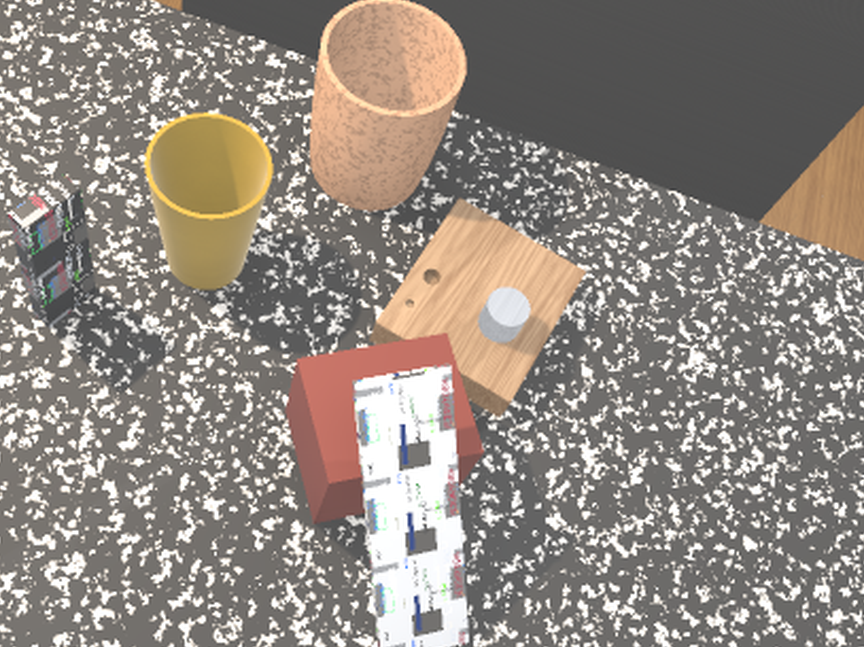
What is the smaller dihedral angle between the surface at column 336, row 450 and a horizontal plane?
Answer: About 0 deg
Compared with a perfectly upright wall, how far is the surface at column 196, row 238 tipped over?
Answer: About 6 deg
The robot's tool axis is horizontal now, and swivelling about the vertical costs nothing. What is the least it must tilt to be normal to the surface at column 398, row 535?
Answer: About 48 deg
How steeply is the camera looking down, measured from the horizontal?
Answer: About 60 deg
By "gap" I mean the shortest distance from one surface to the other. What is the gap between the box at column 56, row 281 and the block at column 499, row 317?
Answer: About 18.5 cm
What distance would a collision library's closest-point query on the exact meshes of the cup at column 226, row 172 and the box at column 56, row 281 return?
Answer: About 4.0 cm
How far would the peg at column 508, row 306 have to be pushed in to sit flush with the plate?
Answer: About 2.5 cm
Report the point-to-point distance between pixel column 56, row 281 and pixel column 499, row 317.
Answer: About 28.1 cm
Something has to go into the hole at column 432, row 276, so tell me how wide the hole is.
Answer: About 1.3 cm
